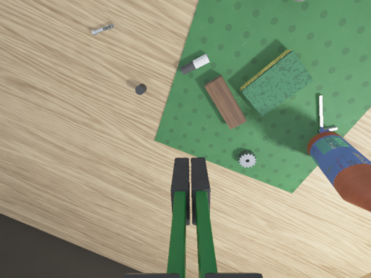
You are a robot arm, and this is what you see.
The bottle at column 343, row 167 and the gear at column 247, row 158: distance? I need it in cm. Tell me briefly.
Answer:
Close to 15.4 centimetres.
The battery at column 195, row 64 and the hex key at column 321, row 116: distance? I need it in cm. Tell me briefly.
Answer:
Close to 24.2 centimetres.
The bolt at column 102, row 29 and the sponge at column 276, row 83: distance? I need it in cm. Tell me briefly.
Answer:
Close to 30.4 centimetres.
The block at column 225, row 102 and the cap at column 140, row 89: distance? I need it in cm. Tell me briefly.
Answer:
Close to 15.8 centimetres.
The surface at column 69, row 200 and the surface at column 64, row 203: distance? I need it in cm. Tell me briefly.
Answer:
Close to 2.7 centimetres.
